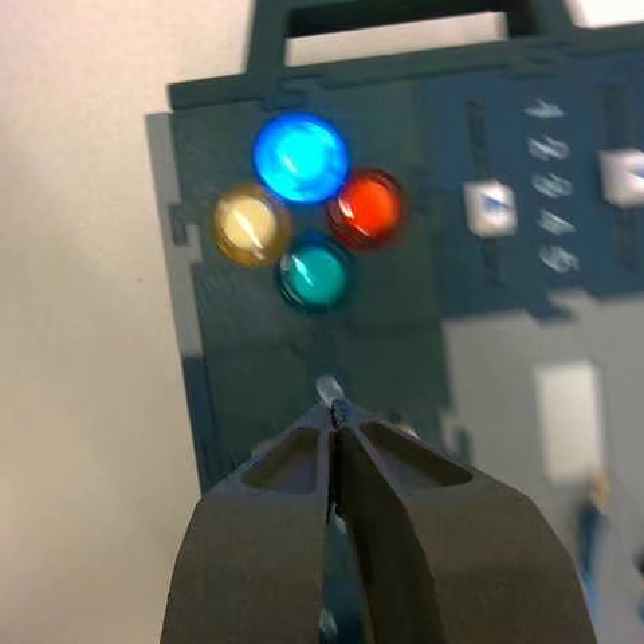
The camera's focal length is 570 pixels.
Input: Give me the width of the blue button at 301,148, please. Reply in plain English.
Output: Looks like 3.7 cm.
Input: Tell me how far into the scene the blue button at 301,148 sits, measured from the camera. Reply in plain English.
Output: Estimated at 22.1 cm.
